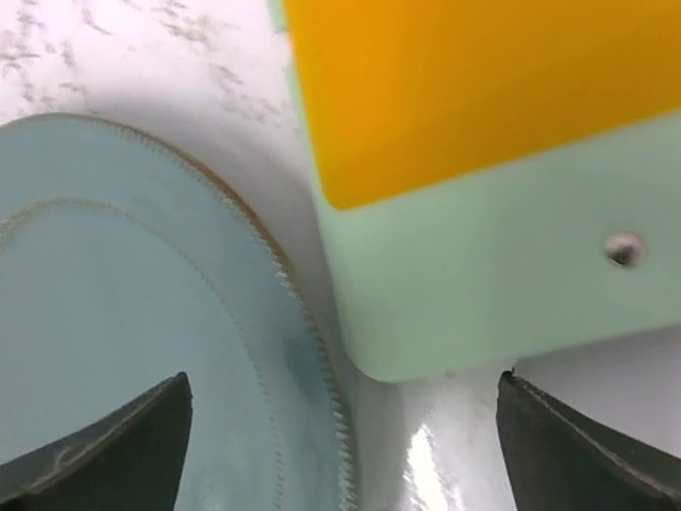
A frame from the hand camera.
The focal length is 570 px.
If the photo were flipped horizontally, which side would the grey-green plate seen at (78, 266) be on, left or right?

right

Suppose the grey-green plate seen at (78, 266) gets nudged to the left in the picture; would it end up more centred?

no

